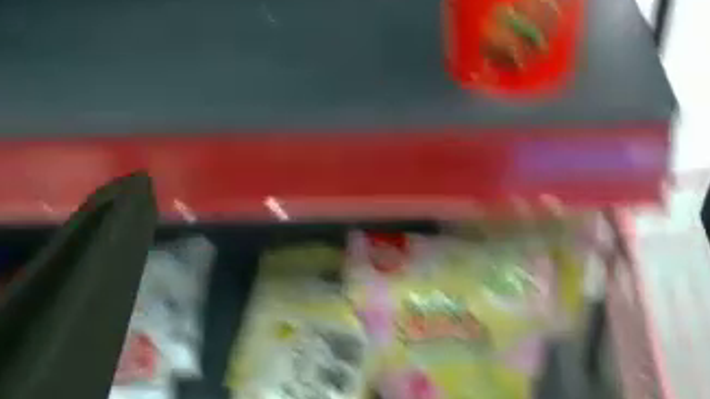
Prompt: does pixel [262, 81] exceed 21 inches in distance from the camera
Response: no

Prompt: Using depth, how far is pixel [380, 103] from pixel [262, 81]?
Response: approximately 2.7 inches

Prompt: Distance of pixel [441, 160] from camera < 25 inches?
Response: yes

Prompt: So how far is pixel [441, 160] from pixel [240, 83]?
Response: approximately 4.6 inches

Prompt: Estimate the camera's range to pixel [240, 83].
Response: approximately 15.1 inches

